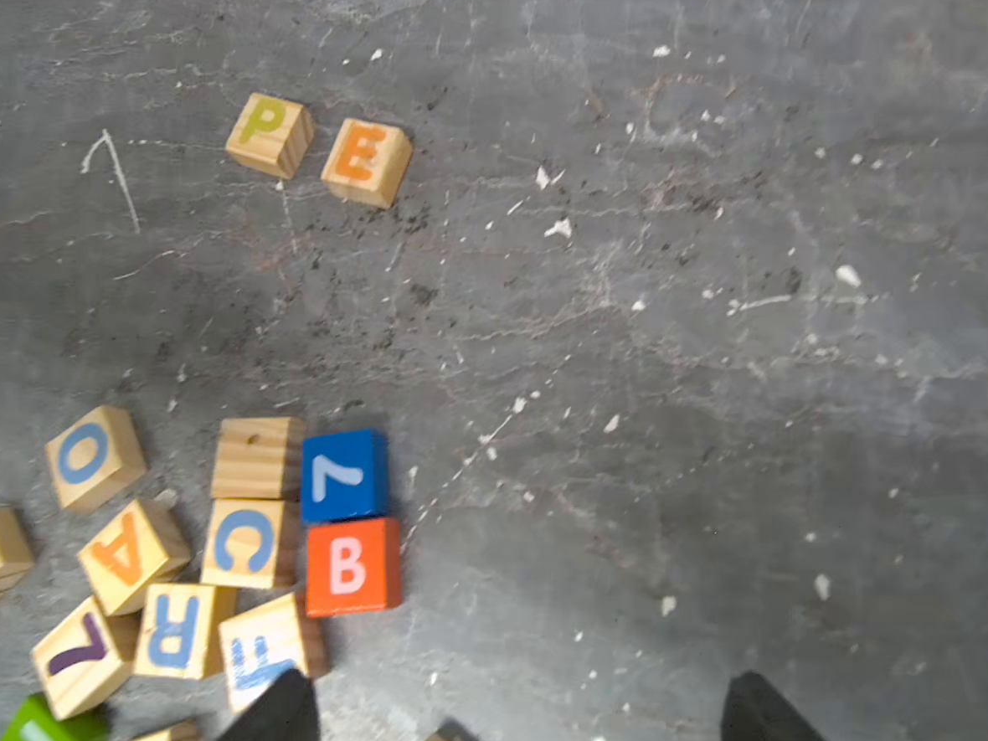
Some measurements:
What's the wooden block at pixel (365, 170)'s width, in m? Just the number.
0.033
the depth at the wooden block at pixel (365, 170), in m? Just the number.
0.244
